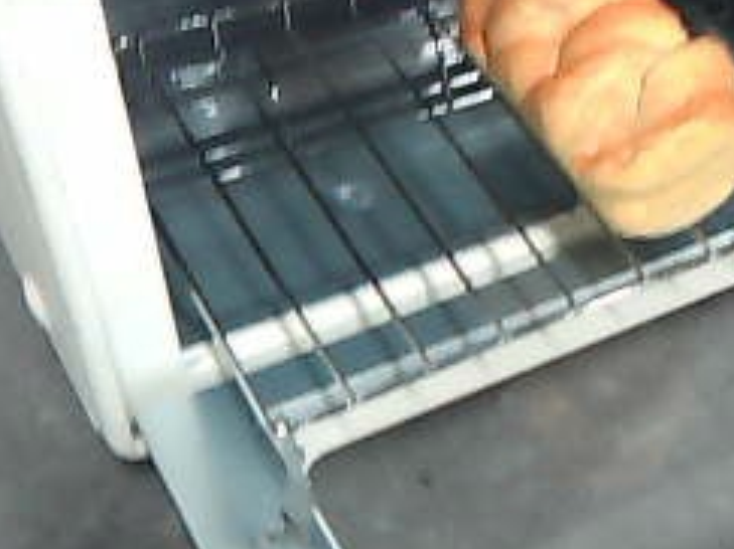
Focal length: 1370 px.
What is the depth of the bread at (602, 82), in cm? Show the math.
Physical span ≈ 5.8 cm
Opposite edges: (538, 134), (682, 19)
Span in the image = sqrt((682 - 538)^2 + (134 - 19)^2) = 184 px
Distance = focal length * physical span / span in the image = 1370 * 5.8 / 184 = 43.2 cm
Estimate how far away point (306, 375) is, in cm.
40.1
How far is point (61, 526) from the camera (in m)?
0.409
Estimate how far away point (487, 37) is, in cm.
42.6
